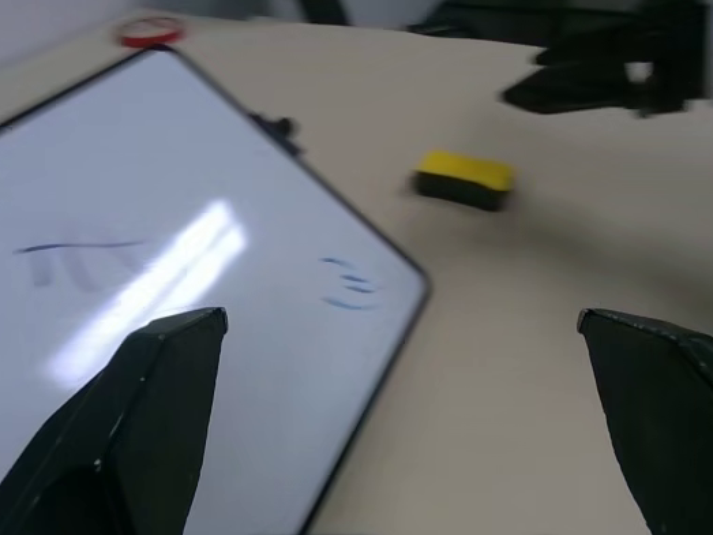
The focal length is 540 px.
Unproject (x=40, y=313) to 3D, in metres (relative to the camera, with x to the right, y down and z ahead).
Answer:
(-0.112, 0.016, 0.190)

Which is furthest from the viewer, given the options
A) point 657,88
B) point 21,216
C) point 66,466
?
point 657,88

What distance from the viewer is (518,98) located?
13.01 inches

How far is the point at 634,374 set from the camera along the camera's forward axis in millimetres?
85

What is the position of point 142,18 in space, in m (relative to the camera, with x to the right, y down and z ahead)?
(-0.338, -0.393, 0.854)

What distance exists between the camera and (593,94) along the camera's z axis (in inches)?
11.80

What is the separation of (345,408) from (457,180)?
211 mm

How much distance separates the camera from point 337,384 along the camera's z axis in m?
0.246

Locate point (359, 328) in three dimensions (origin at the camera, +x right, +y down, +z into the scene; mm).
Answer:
(1, 30, 267)

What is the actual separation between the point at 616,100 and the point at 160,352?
0.978 ft

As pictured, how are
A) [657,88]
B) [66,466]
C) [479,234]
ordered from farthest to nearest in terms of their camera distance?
[479,234]
[657,88]
[66,466]

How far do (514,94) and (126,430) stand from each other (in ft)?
1.061

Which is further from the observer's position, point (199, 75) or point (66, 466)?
point (199, 75)

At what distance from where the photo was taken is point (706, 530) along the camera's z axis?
67 mm

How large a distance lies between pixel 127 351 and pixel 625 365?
3.06 inches

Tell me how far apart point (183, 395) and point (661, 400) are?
0.070 m

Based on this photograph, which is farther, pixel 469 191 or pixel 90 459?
pixel 469 191

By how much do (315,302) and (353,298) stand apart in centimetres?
2.4

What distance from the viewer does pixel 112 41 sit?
30.25 inches

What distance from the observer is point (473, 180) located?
1.267ft

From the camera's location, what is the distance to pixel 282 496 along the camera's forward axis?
210 millimetres

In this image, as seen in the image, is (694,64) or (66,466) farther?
(694,64)

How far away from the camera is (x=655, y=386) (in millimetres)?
79
